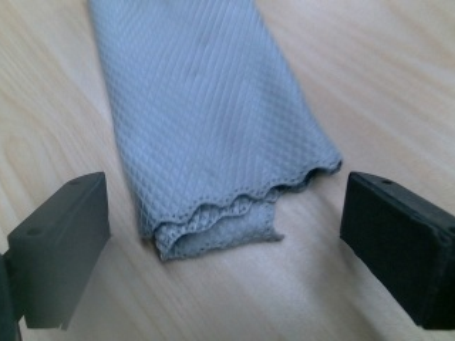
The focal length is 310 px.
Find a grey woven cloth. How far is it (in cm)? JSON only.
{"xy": [223, 142], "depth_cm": 11.0}
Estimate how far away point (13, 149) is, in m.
0.12
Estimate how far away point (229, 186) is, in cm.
10.1
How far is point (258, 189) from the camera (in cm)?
10.3
